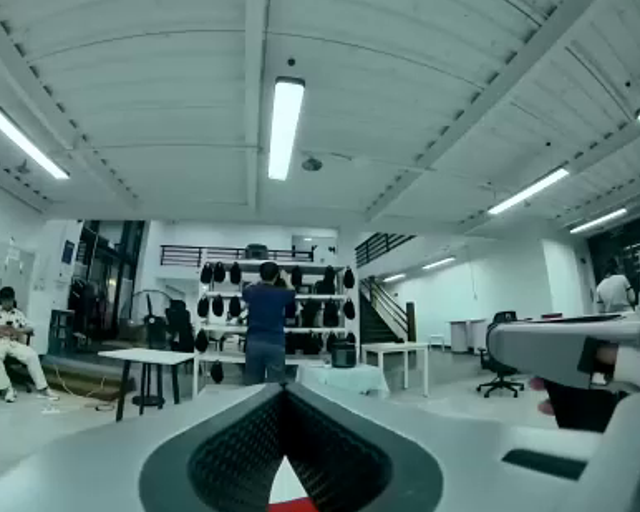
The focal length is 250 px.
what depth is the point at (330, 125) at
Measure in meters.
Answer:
2.279 meters
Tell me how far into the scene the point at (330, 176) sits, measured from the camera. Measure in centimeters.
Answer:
320.4 centimeters
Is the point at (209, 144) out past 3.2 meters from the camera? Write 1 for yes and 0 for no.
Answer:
0
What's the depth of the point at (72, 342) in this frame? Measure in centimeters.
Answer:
337.2 centimeters
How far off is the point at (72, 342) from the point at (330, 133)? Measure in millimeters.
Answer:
5870 millimeters
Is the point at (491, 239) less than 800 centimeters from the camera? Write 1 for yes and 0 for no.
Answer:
1
